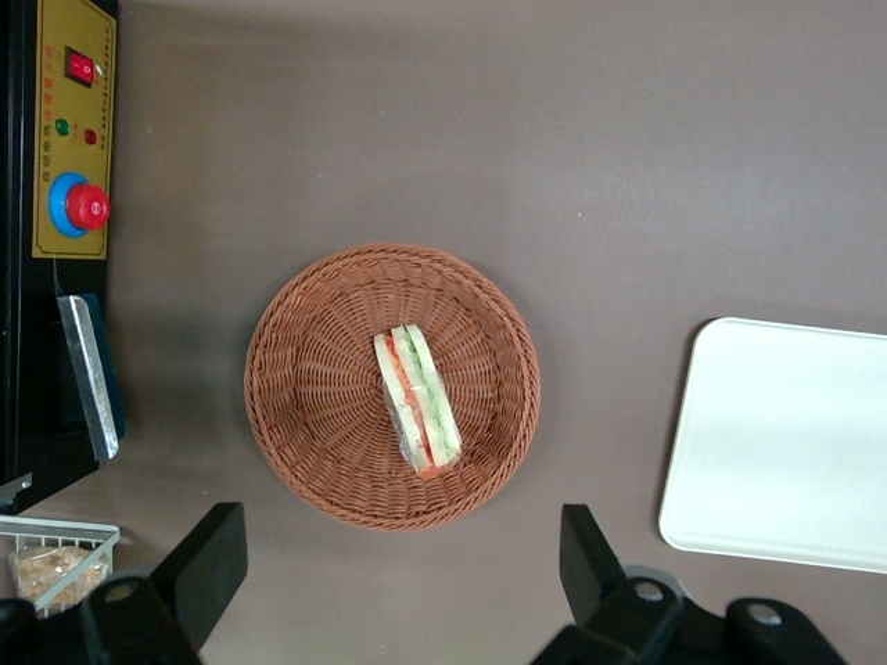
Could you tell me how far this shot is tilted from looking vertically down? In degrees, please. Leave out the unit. 9
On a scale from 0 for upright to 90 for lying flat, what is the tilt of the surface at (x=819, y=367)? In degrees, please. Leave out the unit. 89
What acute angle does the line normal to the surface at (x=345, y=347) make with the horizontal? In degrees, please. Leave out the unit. 87
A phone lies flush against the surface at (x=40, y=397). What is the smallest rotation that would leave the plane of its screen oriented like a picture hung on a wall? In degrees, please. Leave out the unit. 2
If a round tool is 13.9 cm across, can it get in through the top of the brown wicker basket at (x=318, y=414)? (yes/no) yes
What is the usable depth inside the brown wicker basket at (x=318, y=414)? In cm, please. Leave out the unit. 4.4
